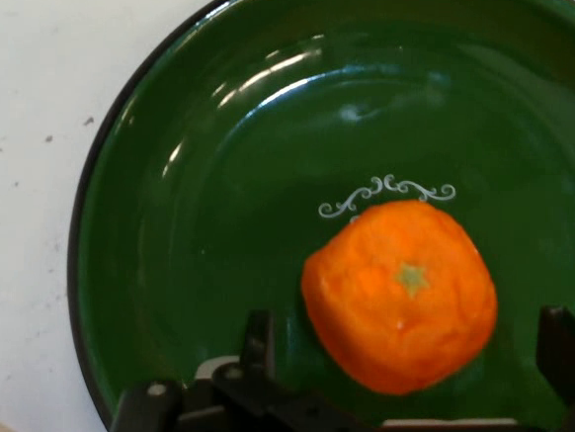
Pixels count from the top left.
In this image, is the spot at (264, 53) over 20 cm away from the camera? (Y/N)
Y.

Depth estimate for the spot at (311, 100), please.
~24.8 cm.

Between the spot at (424, 216) and the spot at (467, 84), which is at greater depth?
The spot at (467, 84).

distance from the spot at (467, 84) to the spot at (217, 50)?
~10.1 cm.

